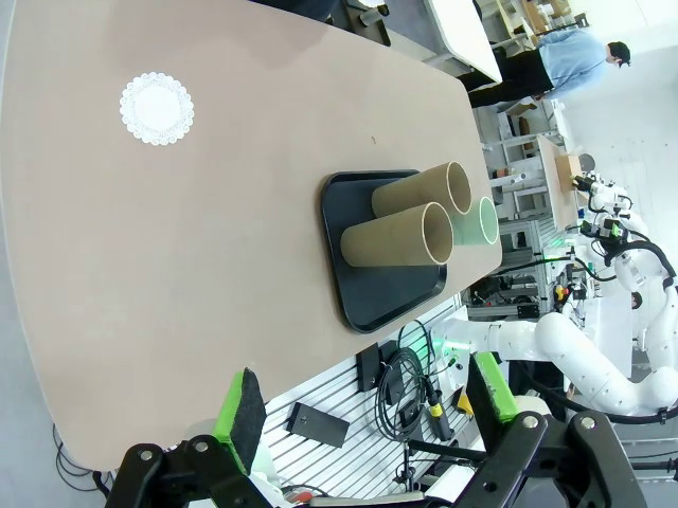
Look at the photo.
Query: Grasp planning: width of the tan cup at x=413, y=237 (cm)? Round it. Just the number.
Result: 7
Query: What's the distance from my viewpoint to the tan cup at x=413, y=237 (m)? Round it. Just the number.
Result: 0.50
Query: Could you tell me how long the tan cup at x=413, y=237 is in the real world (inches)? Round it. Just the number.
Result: 7
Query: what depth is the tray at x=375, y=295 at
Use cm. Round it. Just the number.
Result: 66
